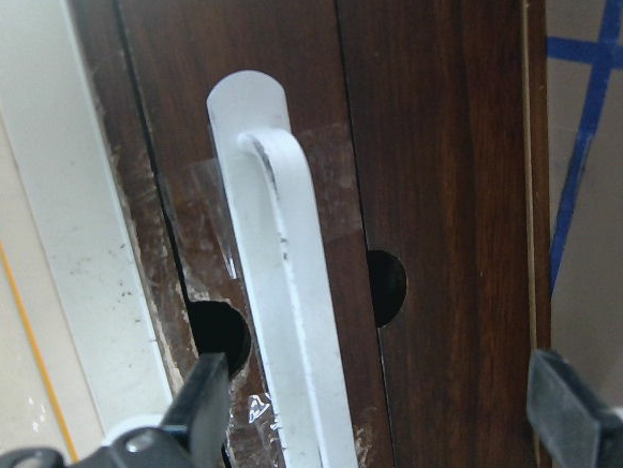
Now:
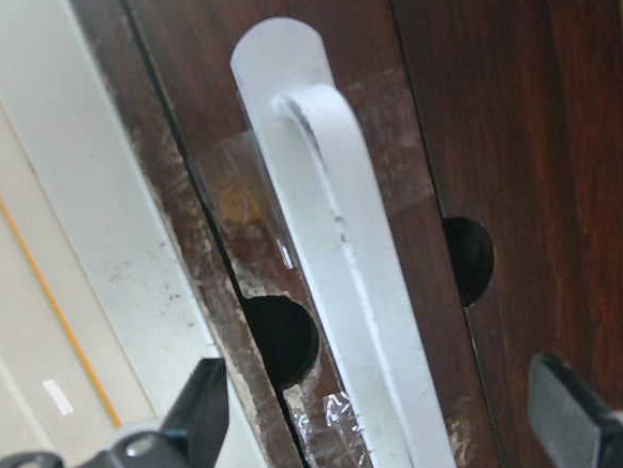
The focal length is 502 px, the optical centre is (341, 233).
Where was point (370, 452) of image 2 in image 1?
[284, 449]
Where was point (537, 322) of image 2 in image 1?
[437, 347]
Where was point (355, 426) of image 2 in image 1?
[273, 424]
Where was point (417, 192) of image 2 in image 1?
[348, 226]
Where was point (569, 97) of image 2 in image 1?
[478, 163]
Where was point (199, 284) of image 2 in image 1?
[152, 285]
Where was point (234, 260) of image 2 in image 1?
[185, 266]
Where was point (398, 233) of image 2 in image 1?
[329, 259]
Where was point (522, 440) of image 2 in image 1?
[415, 450]
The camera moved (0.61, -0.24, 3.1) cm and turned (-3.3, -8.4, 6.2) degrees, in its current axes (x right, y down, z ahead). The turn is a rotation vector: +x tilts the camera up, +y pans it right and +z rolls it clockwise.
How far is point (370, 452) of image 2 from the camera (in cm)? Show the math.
Same point in image 1: (284, 449)
Lens distortion: small
With the camera's turn undone = (284, 449) rotated by (3.3, 8.4, -6.2) degrees = (380, 416)
Parallax in y = 416 - 452 = -36 px
Pixels from centre = 416 - 233 = 183 px
Depth = (focal length * move down - pixels from centre * move ahead) / parallax = (502 * (-0.24) - 183 * 3.1) / (-36) = (-120.48 - 567.3) / (-36) = -687.78 / (-36) = 19.1 cm
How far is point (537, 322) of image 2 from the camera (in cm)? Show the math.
Same point in image 1: (437, 347)
Lens distortion: small
With the camera's turn undone = (437, 347) rotated by (3.3, 8.4, -6.2) degrees = (525, 306)
Parallax in y = 306 - 322 = -16 px
Pixels from centre = 306 - 233 = 73 px
Depth = (focal length * move down - pixels from centre * move ahead) / parallax = (502 * (-0.24) - 73 * 3.1) / (-16) = (-120.48 - 226.3) / (-16) = -346.78 / (-16) = 21.7 cm
